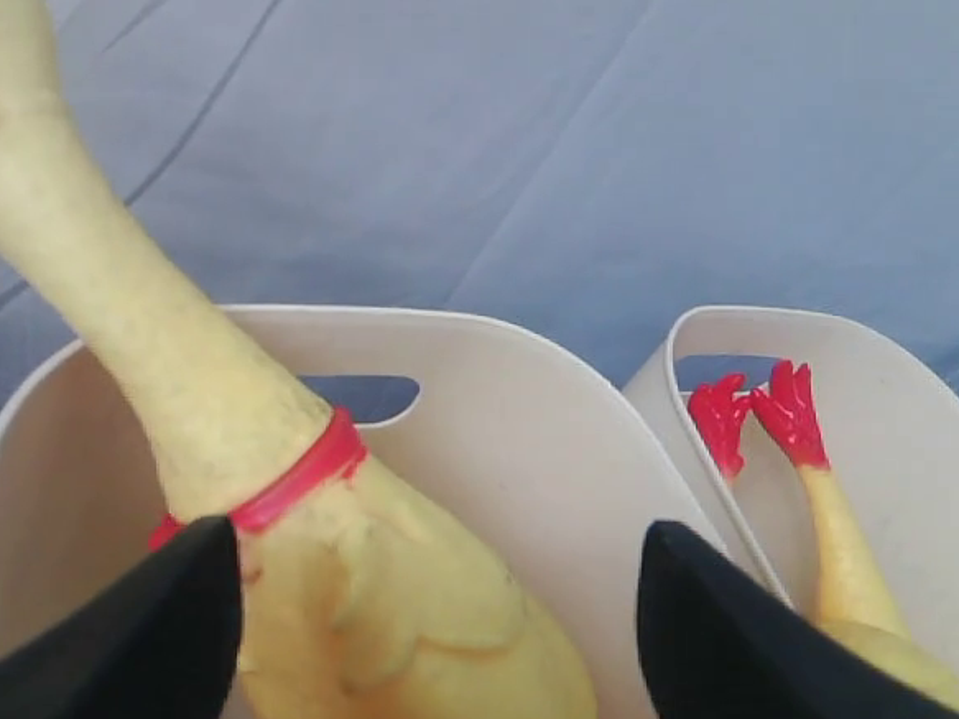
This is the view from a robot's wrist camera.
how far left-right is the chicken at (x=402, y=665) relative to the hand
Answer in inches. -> left by 0.3 inches
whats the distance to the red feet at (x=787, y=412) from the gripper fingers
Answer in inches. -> about 10.1 inches
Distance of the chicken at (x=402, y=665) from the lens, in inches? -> about 6.9 inches
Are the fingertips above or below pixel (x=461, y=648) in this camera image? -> above
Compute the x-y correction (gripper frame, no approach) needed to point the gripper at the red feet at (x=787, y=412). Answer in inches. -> right by 5.6 inches; down by 2.6 inches
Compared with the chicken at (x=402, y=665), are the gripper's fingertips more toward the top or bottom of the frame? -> top
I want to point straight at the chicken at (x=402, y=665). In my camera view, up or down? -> down
